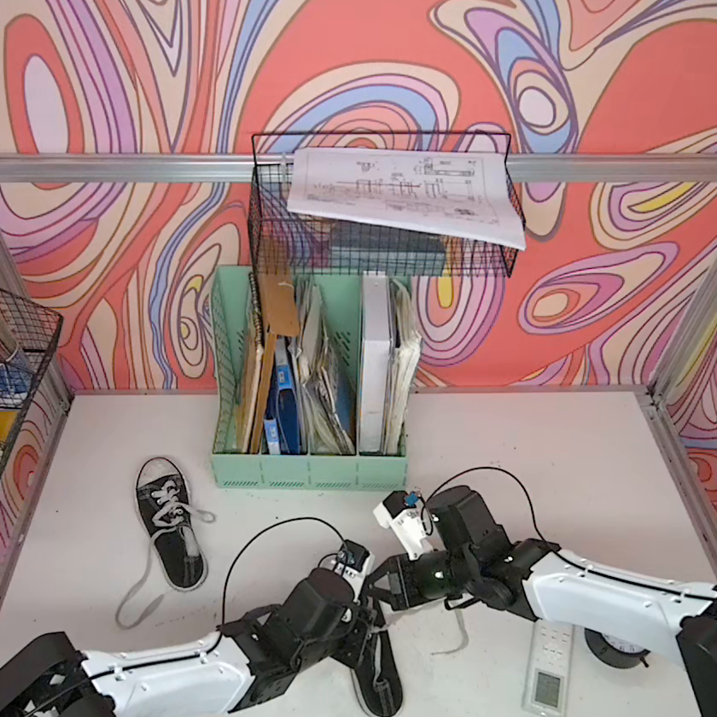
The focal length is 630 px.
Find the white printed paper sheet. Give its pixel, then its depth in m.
(470, 194), 0.851 m
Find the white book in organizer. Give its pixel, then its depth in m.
(374, 323), 0.946 m
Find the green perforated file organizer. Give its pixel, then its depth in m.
(336, 297), 1.080 m
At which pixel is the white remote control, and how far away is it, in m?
(546, 678), 0.861 m
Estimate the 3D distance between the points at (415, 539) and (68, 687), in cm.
45.3
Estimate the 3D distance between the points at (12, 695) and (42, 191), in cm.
78.5
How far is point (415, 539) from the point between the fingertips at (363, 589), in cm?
11.4
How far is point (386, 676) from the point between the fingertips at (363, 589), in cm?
11.9
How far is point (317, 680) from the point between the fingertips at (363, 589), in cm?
14.6
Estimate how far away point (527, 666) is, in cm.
88.4
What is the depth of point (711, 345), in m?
1.116
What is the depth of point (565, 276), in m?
1.088
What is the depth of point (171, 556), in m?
0.957
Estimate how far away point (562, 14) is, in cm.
79.4
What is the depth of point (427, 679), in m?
0.877
